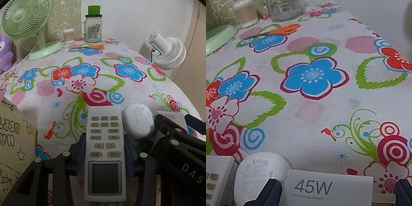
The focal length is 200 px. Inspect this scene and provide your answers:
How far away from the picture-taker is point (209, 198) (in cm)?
11.9

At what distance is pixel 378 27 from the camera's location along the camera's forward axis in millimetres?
635

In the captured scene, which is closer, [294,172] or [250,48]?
[294,172]

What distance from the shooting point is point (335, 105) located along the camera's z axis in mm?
193

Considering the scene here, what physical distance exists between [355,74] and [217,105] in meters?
0.182

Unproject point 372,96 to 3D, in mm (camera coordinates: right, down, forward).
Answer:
(64, -7, 191)

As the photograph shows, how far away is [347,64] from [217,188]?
7.88 inches

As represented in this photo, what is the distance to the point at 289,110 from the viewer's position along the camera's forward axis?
0.661ft

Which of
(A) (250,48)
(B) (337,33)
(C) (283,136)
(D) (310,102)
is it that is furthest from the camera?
(A) (250,48)

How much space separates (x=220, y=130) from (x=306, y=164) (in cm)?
11.5

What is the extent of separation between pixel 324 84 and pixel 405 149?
11.5cm

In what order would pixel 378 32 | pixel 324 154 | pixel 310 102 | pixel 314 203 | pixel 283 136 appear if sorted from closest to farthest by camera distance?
pixel 314 203, pixel 324 154, pixel 283 136, pixel 310 102, pixel 378 32

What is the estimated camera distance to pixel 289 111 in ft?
0.655

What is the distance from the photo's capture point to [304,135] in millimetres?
173

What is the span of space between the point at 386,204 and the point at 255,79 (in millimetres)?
224

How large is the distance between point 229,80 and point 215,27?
1.101ft

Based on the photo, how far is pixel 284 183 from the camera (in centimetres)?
11.3

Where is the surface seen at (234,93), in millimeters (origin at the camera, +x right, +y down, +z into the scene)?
(-101, -15, 252)

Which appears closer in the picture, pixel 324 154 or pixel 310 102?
pixel 324 154

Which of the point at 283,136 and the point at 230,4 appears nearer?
the point at 283,136

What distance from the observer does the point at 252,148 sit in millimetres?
175

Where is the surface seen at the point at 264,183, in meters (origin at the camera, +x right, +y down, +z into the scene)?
(-0.032, 0.054, 0.125)

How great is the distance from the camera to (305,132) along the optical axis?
0.175m
